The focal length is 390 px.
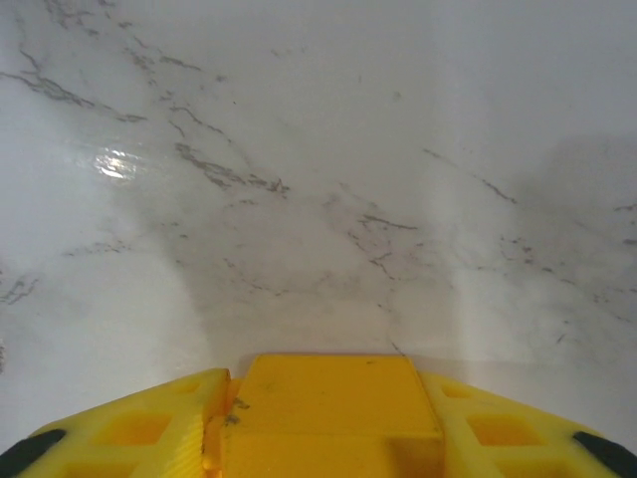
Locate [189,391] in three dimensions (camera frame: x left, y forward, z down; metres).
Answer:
(0.026, 0.080, 0.031)

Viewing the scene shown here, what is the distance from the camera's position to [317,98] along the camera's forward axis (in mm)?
92

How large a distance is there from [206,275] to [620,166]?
0.102 m

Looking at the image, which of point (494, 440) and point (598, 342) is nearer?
point (494, 440)

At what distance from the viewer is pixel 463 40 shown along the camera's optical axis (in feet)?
0.291

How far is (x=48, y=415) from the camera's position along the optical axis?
106mm

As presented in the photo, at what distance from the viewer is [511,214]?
0.093 meters

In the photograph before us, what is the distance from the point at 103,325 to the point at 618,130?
0.135 meters

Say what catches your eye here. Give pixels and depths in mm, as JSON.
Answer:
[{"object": "yellow lego", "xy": [328, 403], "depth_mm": 78}]

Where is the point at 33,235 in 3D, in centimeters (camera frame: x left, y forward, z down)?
(7.4, 10.1, -0.2)

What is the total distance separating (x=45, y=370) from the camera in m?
0.105

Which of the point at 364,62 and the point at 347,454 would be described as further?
the point at 364,62

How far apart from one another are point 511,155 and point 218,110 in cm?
7.0

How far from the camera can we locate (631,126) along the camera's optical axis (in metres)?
0.089

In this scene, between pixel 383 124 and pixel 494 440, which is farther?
pixel 383 124

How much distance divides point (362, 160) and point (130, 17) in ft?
0.214

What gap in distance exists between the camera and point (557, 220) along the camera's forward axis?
9.2 cm

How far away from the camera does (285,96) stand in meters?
0.093
